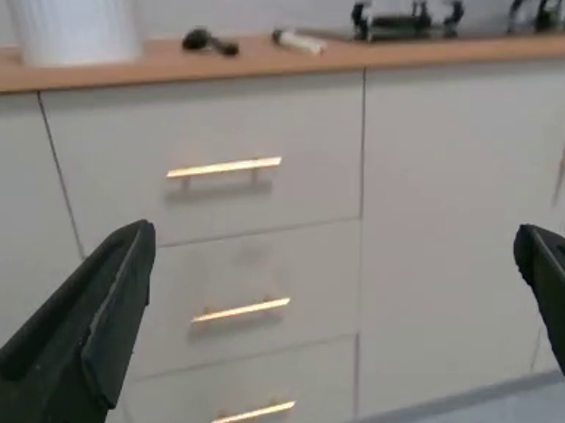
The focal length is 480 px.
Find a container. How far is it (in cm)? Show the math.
Position in the image: (71, 22)
Edge pixels: (16, 26), (133, 23)
Size in the image = √((133 − 16)² + (26 − 23)²) = 117 px
Physical size ≈ 14.1 cm
Distance = focal length × physical size / size in the image = 480 × 14.1 / 117 = 57.8 cm
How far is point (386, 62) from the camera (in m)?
0.685
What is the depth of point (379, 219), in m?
0.822
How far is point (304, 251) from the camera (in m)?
0.801
